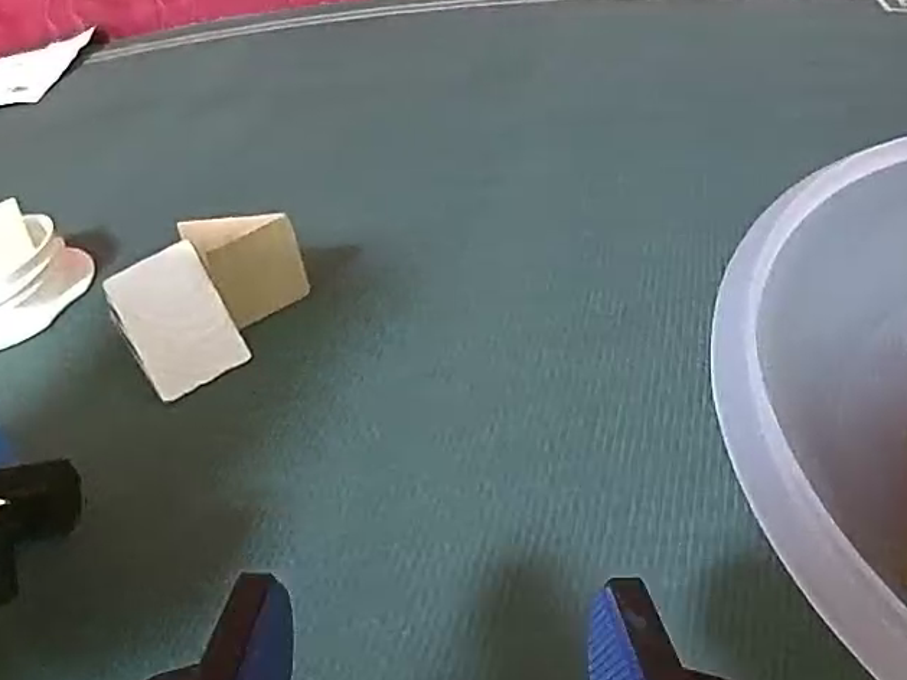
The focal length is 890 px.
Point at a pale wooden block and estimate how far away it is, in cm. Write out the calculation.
Pixel: (179, 330)
Edges: (128, 345), (219, 296)
Apparent size = √((219 − 128)² + (345 − 296)²) = 103 px
Physical size ≈ 3.1 cm
Depth = focal length × physical size / apparent size = 890 × 3.1 / 103 = 26.8 cm
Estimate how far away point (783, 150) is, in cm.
30.6
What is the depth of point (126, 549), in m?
0.205
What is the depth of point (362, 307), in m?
0.269
